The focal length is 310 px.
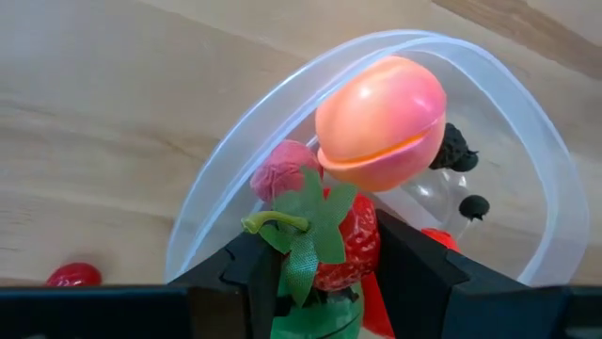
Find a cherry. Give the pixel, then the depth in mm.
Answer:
[72, 276], 134 mm

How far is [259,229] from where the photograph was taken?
84 mm

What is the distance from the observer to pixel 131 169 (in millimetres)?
137

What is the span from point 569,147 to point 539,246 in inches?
2.96

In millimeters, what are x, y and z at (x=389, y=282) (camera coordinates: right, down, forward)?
(24, 31, 86)

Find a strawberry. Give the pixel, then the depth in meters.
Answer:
[343,253], 0.082 meters

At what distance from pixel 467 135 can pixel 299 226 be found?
14.1 centimetres

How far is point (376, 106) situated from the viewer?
0.11m

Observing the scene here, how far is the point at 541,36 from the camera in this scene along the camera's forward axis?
16.8 centimetres

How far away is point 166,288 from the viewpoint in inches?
1.39

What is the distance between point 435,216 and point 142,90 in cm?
17.3

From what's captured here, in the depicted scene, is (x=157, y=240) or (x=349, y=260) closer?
(x=349, y=260)

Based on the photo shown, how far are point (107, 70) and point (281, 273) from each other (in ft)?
0.35

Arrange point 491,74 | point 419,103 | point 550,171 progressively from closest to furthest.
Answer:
1. point 419,103
2. point 491,74
3. point 550,171

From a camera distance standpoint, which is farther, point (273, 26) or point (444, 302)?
point (273, 26)

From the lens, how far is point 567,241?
0.745 feet

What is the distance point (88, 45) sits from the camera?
118mm

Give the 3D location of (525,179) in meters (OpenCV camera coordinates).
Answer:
(0.147, 0.005, 0.200)

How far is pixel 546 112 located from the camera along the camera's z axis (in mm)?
185
